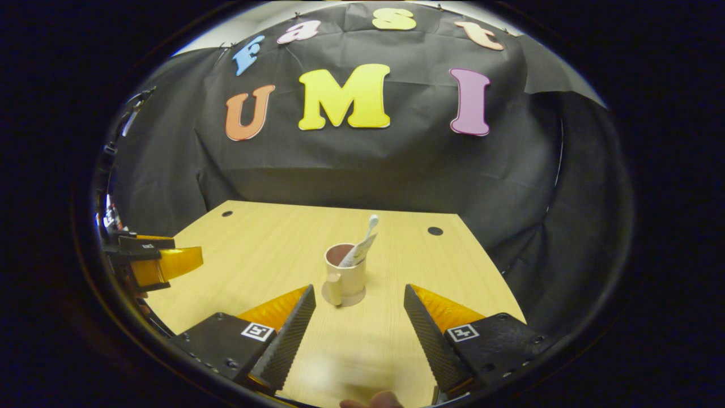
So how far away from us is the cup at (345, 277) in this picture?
29.3 cm
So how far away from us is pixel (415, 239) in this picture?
52.6 cm
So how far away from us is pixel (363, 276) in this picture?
32.1 cm
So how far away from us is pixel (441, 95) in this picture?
46.8 cm
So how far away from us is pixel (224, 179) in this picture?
72.9 cm
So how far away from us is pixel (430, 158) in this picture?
58.9 cm
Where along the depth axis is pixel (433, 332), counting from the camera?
7.1 cm
